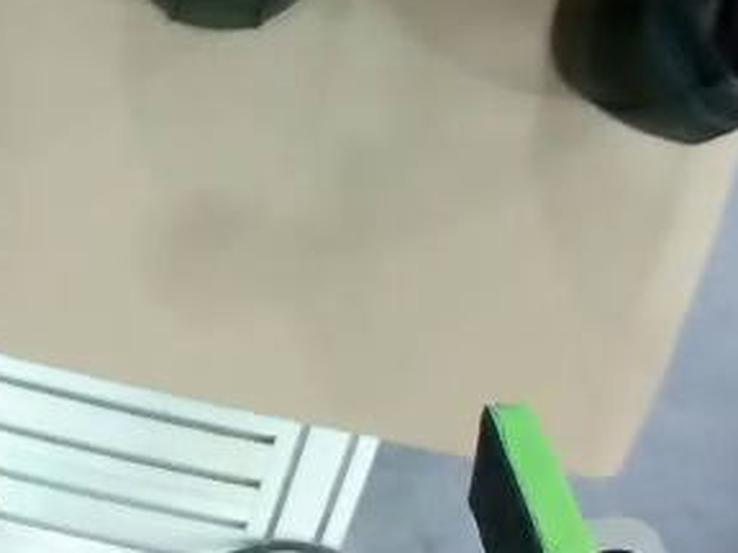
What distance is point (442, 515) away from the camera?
1.496 m

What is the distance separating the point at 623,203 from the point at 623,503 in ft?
4.329

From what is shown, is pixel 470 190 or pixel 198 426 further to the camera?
pixel 198 426

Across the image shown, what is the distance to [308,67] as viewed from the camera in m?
0.340

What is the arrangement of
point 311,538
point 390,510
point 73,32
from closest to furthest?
point 73,32 < point 311,538 < point 390,510

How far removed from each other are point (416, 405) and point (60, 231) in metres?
0.163

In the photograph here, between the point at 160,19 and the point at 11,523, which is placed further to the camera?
the point at 11,523

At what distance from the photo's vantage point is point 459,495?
1.492 metres

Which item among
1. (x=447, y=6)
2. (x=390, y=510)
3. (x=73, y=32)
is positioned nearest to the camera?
(x=73, y=32)

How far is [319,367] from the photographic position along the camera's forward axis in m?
0.378

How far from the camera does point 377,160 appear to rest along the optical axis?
1.168 feet

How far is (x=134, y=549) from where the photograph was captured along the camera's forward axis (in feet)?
1.770

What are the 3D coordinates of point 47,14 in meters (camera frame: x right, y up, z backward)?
(-0.115, 0.095, -0.313)

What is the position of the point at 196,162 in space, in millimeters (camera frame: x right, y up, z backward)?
(-64, 42, -342)

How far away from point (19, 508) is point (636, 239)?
37.7 cm

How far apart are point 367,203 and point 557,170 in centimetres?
8.0

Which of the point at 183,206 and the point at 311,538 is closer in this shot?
the point at 183,206

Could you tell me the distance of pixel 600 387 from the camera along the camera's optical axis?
410 mm

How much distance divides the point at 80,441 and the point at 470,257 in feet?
0.871

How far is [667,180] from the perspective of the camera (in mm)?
386

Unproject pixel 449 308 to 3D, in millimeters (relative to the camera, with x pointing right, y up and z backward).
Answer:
(33, -13, -382)

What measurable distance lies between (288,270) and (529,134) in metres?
0.109

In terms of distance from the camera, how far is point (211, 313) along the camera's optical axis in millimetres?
362
